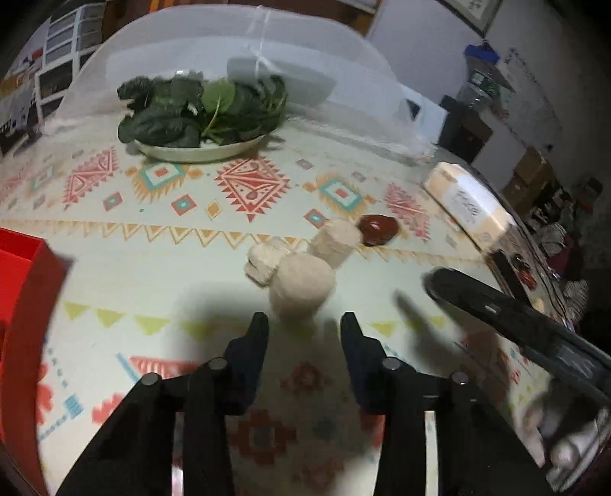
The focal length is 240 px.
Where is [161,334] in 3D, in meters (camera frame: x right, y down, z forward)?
(-0.080, 0.043, 0.109)

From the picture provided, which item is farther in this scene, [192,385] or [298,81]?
[298,81]

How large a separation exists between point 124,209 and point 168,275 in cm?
8.0

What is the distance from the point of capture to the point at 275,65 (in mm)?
307

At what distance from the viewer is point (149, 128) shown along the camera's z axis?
15.1 centimetres

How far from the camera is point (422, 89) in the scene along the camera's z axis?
1062 mm

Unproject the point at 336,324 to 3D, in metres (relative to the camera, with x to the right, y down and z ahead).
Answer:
(0.020, 0.044, 0.147)

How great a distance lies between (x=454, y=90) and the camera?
1040mm

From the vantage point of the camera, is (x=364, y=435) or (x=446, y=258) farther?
(x=446, y=258)

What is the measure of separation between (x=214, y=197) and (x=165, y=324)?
4.42 inches

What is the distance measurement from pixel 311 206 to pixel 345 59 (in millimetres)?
299

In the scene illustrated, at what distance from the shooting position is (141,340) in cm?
10.2

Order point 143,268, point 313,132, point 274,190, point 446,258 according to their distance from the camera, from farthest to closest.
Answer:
point 313,132, point 446,258, point 274,190, point 143,268

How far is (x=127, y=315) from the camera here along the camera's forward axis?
0.106 m

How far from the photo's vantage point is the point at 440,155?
1.694ft

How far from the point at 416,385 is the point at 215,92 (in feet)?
0.904

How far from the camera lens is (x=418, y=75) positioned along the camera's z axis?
0.986 m

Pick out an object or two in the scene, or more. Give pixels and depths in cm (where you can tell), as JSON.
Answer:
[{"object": "beige cylinder", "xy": [302, 284], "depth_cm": 12.1}, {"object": "red date", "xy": [378, 229], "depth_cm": 18.4}, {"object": "clear mesh food cover", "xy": [248, 46]}]
